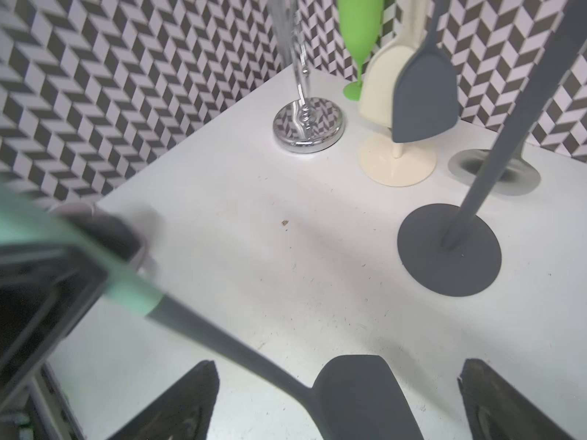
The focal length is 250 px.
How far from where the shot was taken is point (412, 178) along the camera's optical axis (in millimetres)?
408

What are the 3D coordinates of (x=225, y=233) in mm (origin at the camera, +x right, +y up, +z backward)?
(-108, -21, -415)

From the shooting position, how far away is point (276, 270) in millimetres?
361

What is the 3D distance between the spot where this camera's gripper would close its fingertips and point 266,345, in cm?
23.8

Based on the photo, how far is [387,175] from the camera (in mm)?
421

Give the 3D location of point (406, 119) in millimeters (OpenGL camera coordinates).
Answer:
(148, 122, -310)

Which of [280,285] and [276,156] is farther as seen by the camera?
[276,156]

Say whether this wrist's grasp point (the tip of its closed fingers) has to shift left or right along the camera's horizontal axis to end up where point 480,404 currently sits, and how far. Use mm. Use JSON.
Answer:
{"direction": "right", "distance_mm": 46}

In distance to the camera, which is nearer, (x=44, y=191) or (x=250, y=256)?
(x=250, y=256)

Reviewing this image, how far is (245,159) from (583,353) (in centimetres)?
55.7

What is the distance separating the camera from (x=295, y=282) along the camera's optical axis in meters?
0.345

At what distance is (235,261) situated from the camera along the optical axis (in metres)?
0.381

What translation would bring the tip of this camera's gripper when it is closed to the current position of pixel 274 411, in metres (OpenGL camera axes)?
(-0.035, -0.142, -0.176)

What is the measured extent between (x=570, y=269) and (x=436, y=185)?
0.201 metres

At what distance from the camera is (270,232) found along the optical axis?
0.400 m

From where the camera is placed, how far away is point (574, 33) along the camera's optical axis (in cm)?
12.2

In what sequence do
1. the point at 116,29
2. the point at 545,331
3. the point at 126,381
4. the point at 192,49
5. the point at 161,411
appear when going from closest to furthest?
the point at 161,411 → the point at 545,331 → the point at 126,381 → the point at 116,29 → the point at 192,49

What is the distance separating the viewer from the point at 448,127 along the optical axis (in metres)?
0.326

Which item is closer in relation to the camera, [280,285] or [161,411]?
[161,411]

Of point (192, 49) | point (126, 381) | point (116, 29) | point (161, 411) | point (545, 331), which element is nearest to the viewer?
point (161, 411)

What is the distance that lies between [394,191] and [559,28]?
0.935ft

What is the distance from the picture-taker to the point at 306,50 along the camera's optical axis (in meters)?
0.642

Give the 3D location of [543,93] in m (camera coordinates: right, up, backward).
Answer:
(0.162, 0.077, -0.145)

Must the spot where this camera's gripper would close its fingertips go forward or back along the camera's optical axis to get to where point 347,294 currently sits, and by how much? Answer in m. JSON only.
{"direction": "forward", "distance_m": 0.230}

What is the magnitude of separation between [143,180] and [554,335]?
2.201 ft

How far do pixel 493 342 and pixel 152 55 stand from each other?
0.679 m

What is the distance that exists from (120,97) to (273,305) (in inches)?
17.50
